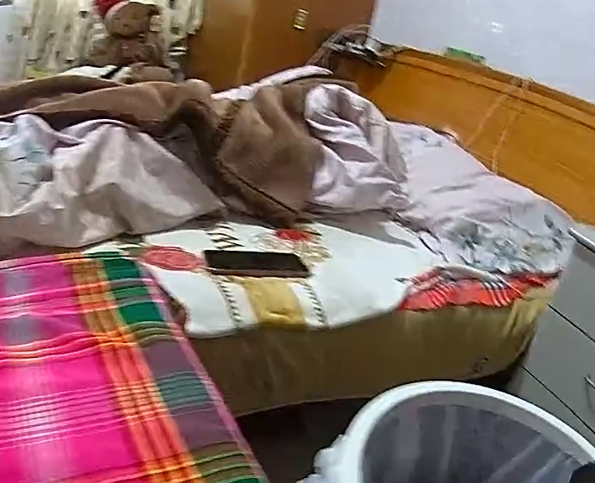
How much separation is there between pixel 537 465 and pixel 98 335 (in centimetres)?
37.0

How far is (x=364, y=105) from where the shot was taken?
3.862 ft

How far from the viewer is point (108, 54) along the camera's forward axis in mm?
2356

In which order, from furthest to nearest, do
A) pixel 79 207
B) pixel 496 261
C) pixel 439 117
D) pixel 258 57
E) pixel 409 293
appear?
1. pixel 258 57
2. pixel 439 117
3. pixel 496 261
4. pixel 409 293
5. pixel 79 207

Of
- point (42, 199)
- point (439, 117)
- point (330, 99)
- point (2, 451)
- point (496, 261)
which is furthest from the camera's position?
point (439, 117)

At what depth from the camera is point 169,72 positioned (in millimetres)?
2518

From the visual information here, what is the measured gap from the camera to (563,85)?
53.00 inches

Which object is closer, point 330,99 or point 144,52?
point 330,99

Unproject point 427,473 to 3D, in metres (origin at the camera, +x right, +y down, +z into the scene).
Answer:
(0.114, 0.192, 0.400)

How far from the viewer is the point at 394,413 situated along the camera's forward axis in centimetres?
35.2

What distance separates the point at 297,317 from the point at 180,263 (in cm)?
19.0

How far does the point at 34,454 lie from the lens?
24.5 centimetres

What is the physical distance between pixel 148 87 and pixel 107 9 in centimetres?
176.3

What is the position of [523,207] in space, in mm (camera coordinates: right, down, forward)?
(489, -99, 1065)

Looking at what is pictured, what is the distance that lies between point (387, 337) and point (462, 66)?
3.894ft

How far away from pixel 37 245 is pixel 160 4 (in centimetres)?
215.6

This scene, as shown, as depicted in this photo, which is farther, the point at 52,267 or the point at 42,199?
the point at 42,199

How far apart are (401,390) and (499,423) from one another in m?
0.10

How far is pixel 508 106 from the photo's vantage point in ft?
4.65

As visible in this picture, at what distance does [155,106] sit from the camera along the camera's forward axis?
914mm

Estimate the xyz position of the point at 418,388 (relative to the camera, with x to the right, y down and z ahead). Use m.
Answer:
(0.092, 0.108, 0.372)

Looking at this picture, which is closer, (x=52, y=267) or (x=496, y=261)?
(x=52, y=267)

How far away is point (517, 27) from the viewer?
1.49m
